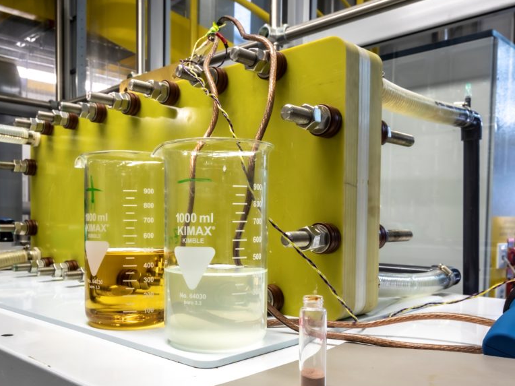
Prompt: Quick one: depth of the glass beaker with white liquid near (x=216, y=242)? Round it. Don't use digits.
Response: Forty-two centimetres

Prompt: Which one is deeper in the image, the yellow plastic housing near (x=290, y=166) or the glass vial with brown powder?
Response: The yellow plastic housing

Prompt: The glass beaker with white liquid near (x=216, y=242): how long? Round it. Don't use digits.
Response: Sixteen centimetres

